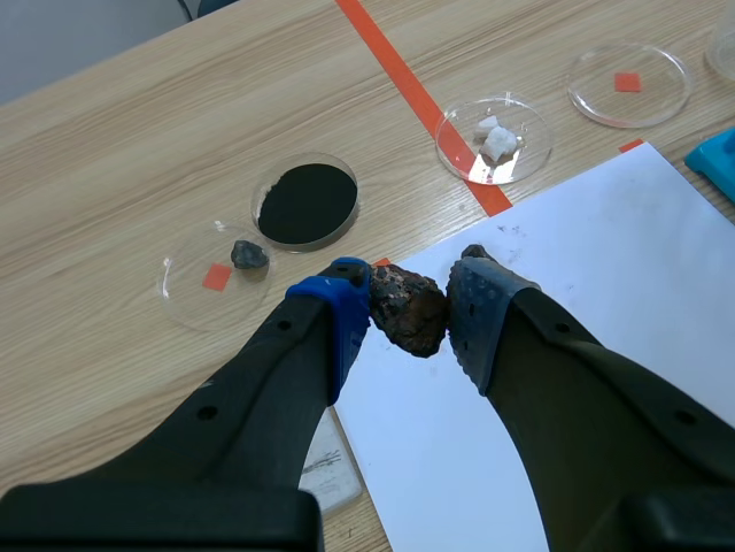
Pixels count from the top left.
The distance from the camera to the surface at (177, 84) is 0.475 m.
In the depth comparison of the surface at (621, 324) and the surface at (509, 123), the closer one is the surface at (621, 324).
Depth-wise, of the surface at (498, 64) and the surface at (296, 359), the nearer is the surface at (296, 359).
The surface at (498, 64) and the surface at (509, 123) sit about 0.073 m from each other.
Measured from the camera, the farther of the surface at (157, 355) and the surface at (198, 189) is the surface at (198, 189).
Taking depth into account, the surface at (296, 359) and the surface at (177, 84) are 0.480 m apart.
